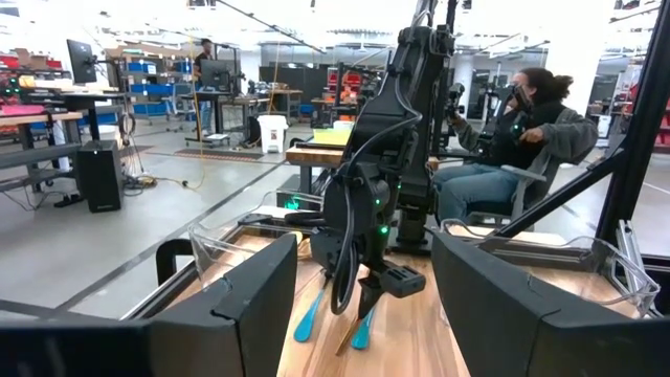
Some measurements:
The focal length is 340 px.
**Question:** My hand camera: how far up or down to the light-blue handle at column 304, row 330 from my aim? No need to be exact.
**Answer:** down: 11 inches

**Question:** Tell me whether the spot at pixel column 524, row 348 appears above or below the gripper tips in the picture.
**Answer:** below

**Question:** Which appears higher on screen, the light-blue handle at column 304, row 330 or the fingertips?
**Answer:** the fingertips

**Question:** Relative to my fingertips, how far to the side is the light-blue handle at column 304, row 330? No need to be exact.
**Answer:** left: 2 inches

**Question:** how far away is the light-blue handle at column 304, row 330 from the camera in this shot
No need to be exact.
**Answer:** 18 inches

